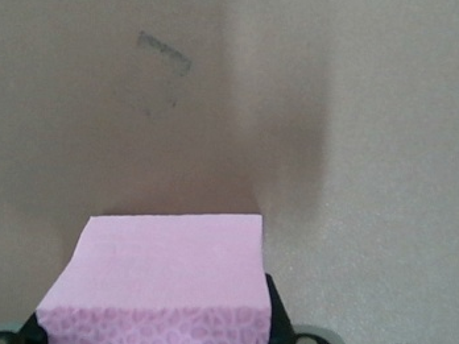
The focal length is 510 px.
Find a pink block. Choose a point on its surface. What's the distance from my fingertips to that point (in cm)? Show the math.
Where the fingertips would meet: at (167, 317), depth ≈ 16.4 cm
Pink block: at (156, 316), depth ≈ 12.2 cm
Ahead = object depth - fingertip depth = 12.2 - 16.4 = -4.2 cm
Right of the fingertips ≈ 0.0 cm
Down from the fingertips ≈ -1.6 cm
Distance = sqrt(ahead^2 + right^2 + down^2) = sqrt((-4.2)^2 + 0.0^2 + (-1.6)^2) = 4.5 cm
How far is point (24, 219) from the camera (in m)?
0.182
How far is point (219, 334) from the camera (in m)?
0.122
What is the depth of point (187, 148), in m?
0.173
